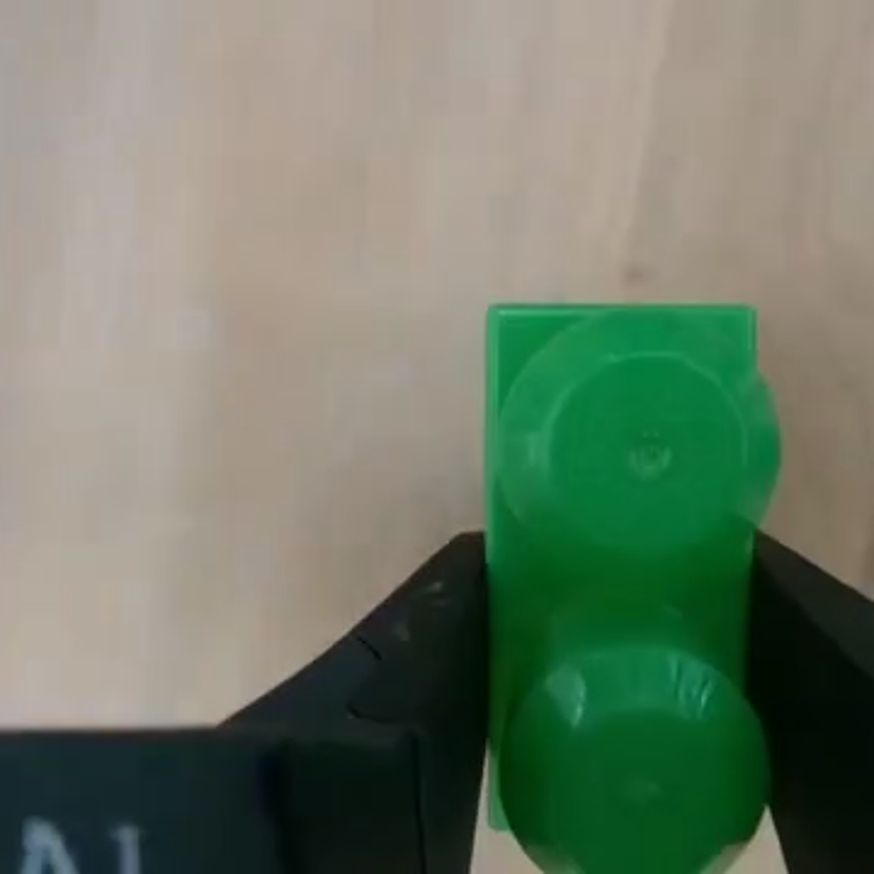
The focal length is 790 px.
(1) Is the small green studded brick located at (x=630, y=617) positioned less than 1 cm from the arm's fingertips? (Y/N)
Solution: N.
